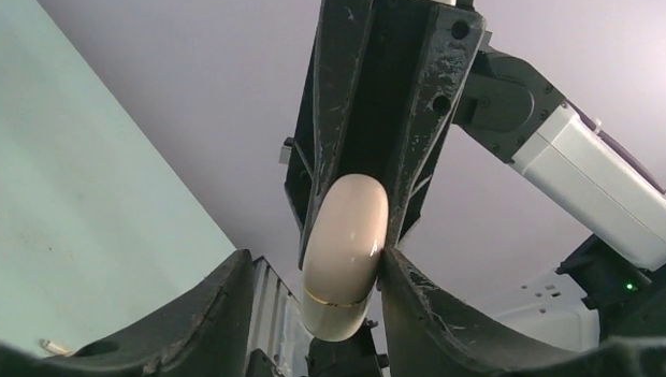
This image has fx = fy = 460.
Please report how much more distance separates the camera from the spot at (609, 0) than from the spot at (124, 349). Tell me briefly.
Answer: About 50.2 centimeters.
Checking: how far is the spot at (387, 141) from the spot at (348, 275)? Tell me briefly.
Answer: ~8.5 centimeters
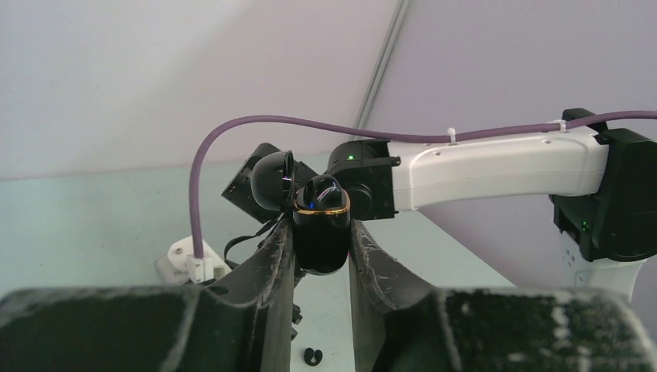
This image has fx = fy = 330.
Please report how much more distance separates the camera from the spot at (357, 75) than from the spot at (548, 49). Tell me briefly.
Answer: About 26.9 centimeters.
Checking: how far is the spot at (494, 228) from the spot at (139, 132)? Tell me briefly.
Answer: ~83.7 centimeters
